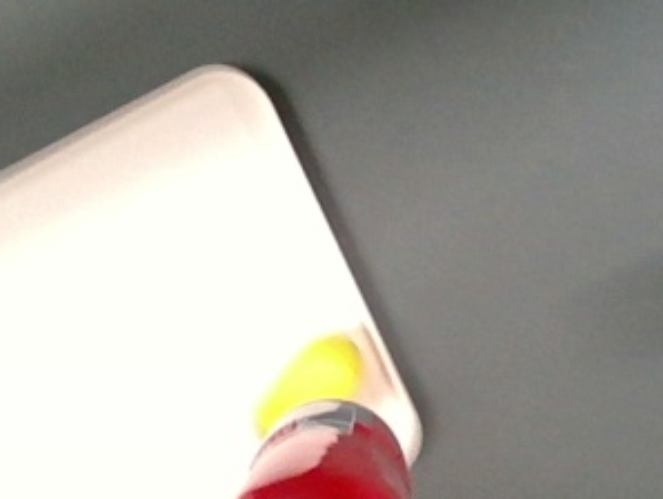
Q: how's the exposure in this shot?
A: overexposed in the bright areas, and a bit blurry
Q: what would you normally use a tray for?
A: holding or carrying things
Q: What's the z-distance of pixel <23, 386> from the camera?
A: 544 millimetres
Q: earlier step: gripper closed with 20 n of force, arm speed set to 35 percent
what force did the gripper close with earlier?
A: the gripper closed with 20 n of force.
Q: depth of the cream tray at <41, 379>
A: 541 millimetres
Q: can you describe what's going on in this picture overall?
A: a pale, rounded-corner tray sits on a plain grey surface, with its middle washed out to white. a blurry yellow object is near one corner of it, and a shiny red thing with a greyish tip pokes in from the bottom edge, partly covering the yellow one.
